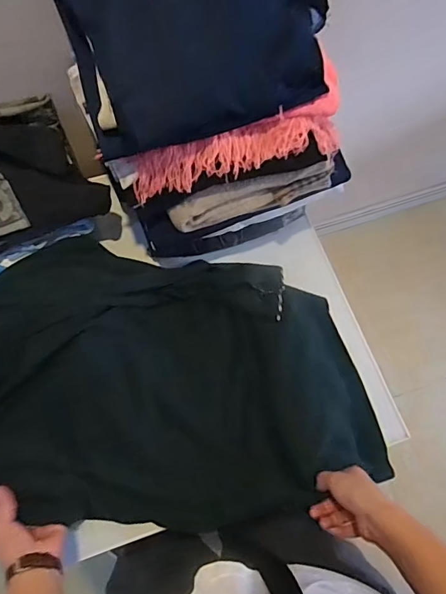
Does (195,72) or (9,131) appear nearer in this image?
(195,72)

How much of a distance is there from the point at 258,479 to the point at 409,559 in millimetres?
222

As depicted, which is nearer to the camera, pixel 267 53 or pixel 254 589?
pixel 254 589

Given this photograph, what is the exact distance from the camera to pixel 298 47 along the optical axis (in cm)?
52.8

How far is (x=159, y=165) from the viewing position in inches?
21.75

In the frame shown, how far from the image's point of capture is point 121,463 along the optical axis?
666 mm

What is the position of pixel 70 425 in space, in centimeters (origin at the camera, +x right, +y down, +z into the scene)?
(-23.6, 19.8, 66.6)

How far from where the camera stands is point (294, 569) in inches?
18.48

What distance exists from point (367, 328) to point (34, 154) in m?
1.28

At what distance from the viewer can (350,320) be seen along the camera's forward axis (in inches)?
31.22

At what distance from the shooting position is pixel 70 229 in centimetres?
71.7

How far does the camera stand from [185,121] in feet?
1.62

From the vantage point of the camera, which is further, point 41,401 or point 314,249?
point 314,249

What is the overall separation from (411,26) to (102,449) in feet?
5.68

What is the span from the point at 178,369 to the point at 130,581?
0.36 m

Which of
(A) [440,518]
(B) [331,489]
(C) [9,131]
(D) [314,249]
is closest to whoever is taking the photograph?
(B) [331,489]

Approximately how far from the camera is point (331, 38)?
69.21 inches

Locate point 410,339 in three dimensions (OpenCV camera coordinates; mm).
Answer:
(622, 146, 1587)

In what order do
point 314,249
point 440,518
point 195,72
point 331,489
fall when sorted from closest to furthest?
point 195,72, point 331,489, point 314,249, point 440,518

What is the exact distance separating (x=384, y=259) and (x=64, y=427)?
4.452 ft

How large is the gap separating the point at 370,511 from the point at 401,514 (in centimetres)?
3.6

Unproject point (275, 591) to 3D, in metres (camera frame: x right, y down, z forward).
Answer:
(0.048, 0.279, 0.429)

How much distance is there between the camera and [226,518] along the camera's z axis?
649 mm
